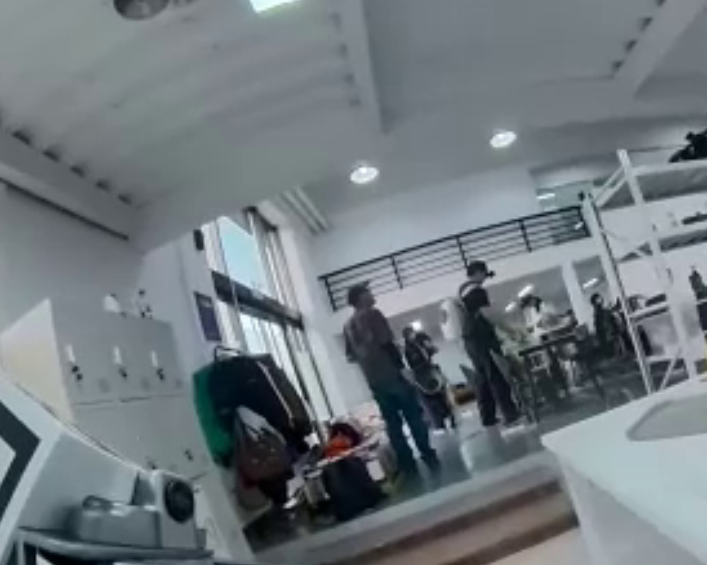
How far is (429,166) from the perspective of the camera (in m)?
5.49

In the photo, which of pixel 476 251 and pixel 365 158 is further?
pixel 476 251

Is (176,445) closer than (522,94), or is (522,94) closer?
(176,445)

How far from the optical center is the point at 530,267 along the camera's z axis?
4.68 metres

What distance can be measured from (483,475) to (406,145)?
2410mm

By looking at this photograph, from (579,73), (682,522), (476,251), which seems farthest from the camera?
(476,251)

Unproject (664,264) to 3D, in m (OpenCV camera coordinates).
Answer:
(1.747, -0.213, 1.828)

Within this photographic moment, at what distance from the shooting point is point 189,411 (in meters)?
2.37

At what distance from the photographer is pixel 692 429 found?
47.0cm

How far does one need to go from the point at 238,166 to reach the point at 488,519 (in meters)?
2.92

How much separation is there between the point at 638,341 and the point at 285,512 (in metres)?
3.10

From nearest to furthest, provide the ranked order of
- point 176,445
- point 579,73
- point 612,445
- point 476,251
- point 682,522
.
point 682,522
point 612,445
point 176,445
point 579,73
point 476,251

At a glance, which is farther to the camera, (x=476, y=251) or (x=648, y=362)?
(x=476, y=251)

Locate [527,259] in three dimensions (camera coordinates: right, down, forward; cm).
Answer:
(213.5, -37.3, 472.4)

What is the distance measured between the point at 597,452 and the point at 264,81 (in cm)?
263.9

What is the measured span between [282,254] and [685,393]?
597.9 cm

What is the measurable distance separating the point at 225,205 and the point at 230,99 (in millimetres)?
758

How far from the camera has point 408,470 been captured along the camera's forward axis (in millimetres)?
3214

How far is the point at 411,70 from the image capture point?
2.61 metres

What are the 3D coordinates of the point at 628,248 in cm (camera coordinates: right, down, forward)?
(178.4, -32.9, 224.4)

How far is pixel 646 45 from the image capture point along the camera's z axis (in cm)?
221.3

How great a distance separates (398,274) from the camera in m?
5.49

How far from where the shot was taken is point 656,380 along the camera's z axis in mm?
2138
